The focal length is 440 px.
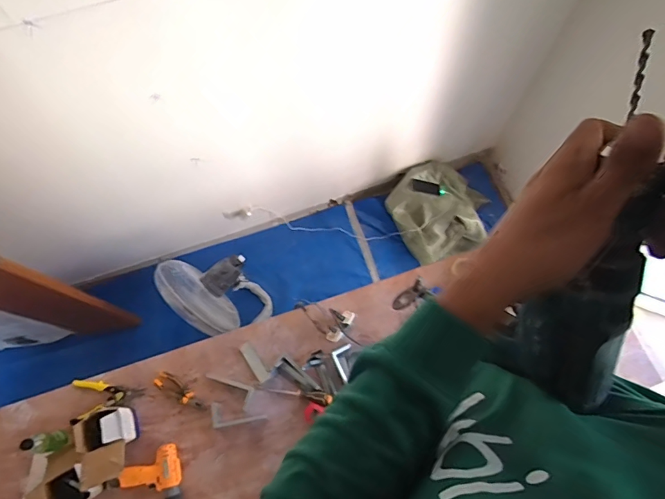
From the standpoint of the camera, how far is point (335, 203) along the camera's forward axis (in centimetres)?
223.4

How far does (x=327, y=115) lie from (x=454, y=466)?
1.647m

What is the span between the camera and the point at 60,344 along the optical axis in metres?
2.007

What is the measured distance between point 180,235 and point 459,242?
1.302m

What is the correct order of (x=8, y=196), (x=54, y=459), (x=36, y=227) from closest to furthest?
(x=54, y=459) < (x=8, y=196) < (x=36, y=227)

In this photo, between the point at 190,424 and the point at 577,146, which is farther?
the point at 190,424

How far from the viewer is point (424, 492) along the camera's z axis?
0.872 feet

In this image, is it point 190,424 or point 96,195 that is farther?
point 96,195

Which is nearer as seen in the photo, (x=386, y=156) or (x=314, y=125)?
(x=314, y=125)

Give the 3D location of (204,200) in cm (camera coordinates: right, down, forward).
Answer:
(-54.0, -20.7, 185.0)

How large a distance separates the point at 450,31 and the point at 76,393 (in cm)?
163.2

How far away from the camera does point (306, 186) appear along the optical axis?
2.100m

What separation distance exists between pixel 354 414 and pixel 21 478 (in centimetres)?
143.6

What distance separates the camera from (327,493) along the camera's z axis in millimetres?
289

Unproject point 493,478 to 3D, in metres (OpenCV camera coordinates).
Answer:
(0.095, 0.135, 0.259)

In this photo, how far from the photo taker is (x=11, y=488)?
126.7 centimetres

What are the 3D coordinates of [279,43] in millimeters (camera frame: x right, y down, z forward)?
(-176, -684, 1458)

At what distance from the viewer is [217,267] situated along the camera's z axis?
180.9 cm

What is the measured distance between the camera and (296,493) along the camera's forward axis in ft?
0.975

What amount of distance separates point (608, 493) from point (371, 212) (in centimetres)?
206.8

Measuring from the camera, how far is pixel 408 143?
81.24 inches

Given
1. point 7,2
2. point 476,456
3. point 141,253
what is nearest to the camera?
point 476,456

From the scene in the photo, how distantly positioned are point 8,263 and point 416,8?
1.419 m
